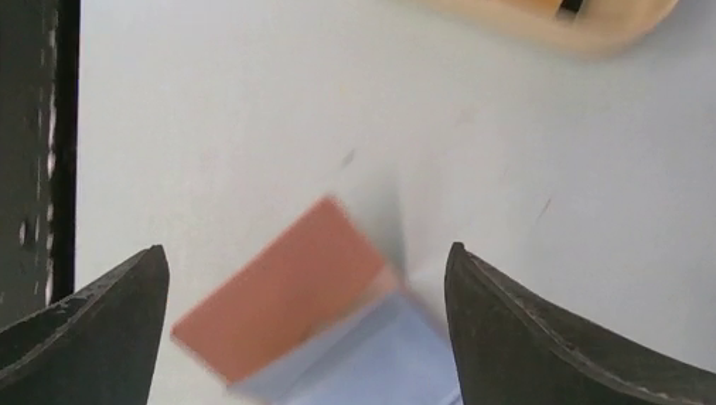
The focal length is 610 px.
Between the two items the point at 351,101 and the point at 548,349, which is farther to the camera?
the point at 351,101

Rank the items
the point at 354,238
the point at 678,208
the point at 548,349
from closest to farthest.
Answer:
the point at 548,349
the point at 354,238
the point at 678,208

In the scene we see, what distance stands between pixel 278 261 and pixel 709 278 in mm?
229

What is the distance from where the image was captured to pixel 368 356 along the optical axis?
0.340 meters

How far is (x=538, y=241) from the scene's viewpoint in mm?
344

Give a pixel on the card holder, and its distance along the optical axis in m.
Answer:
(343, 377), 0.339 m

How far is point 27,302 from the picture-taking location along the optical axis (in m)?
0.353

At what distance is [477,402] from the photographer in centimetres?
12.4

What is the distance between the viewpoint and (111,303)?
0.341ft

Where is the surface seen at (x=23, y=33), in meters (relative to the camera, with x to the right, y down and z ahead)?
(-0.217, -0.110, 0.376)

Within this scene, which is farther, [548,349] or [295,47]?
[295,47]

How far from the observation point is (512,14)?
12.87 inches

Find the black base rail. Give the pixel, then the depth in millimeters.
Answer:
[10, 65], 374 millimeters

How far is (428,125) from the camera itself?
1.167 feet

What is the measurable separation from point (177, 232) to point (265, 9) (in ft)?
0.482

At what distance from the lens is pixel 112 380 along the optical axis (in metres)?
0.104

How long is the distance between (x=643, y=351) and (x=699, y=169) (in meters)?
0.291

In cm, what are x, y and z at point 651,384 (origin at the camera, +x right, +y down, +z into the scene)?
(3.5, 2.2, 7.7)
